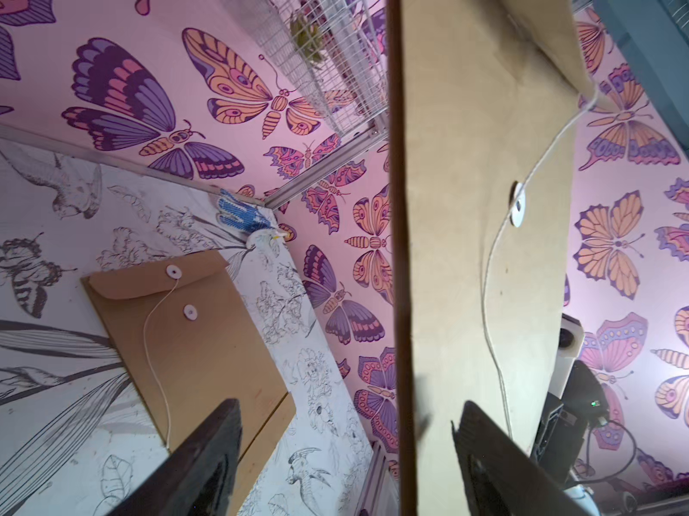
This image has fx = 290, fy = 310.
Is the spot at column 65, row 385 located more distant from the camera compared to the spot at column 287, row 418?
Nope.
Is the spot at column 128, row 78 located more distant from the camera compared to the spot at column 652, row 498?
Nope.
Is the spot at column 69, row 219 located more distant from the camera compared to the spot at column 351, row 223?
Nope.
Please report the distance between the lens and the spot at column 345, row 178.
85 cm.
What's the distance between the spot at column 69, row 219 and the spot at column 287, row 418?
44 cm.
